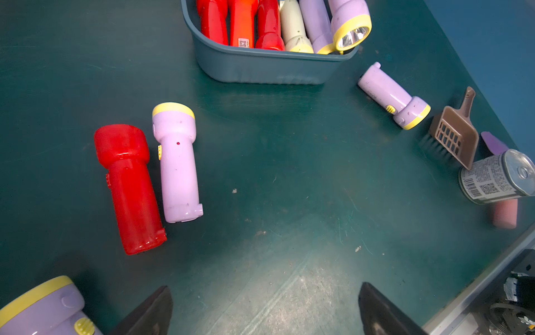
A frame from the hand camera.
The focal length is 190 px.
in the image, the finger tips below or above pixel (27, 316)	Above.
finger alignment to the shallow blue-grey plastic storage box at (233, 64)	39 mm left, 97 mm up.
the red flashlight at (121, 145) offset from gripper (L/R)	137 mm left.
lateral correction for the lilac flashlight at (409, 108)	Right.
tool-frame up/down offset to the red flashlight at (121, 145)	30 mm up.
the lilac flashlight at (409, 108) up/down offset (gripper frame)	40 mm up.
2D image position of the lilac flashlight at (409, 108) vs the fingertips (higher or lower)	Higher.
